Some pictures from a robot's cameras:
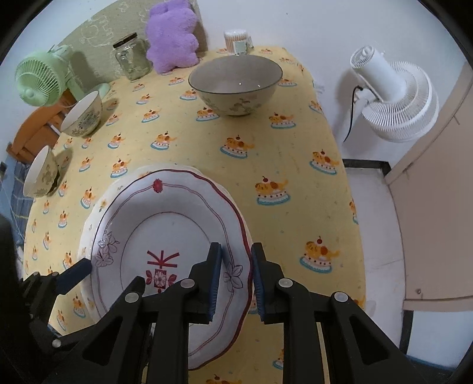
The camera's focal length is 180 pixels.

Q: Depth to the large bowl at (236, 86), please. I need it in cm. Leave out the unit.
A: 24.3
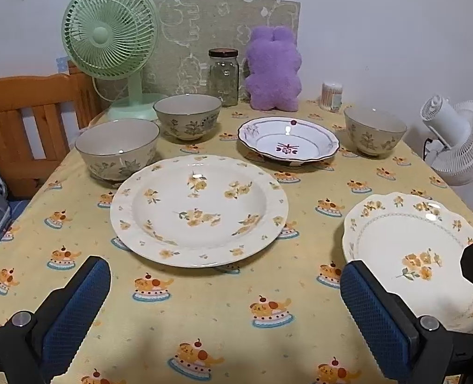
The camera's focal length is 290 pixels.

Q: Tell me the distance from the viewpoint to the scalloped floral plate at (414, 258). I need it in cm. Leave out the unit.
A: 28.6
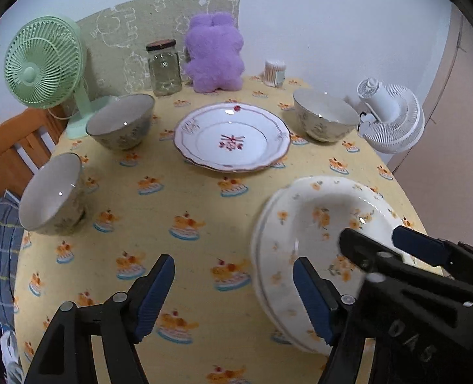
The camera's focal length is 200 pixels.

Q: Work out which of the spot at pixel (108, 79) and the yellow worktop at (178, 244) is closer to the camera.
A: yellow worktop at (178, 244)
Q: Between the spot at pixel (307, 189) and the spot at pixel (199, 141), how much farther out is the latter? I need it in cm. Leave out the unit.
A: 9.3
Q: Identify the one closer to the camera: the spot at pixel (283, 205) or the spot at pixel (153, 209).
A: spot at pixel (283, 205)
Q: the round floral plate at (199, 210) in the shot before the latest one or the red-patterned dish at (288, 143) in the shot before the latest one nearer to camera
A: round floral plate
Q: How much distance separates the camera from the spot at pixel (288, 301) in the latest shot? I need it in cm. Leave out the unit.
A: 14.4
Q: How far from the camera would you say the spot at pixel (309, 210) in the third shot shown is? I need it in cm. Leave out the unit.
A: 21.2
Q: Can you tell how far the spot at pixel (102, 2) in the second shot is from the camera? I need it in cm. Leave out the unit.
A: 40.5
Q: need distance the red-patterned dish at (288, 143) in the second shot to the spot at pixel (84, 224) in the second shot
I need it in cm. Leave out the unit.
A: 37.1
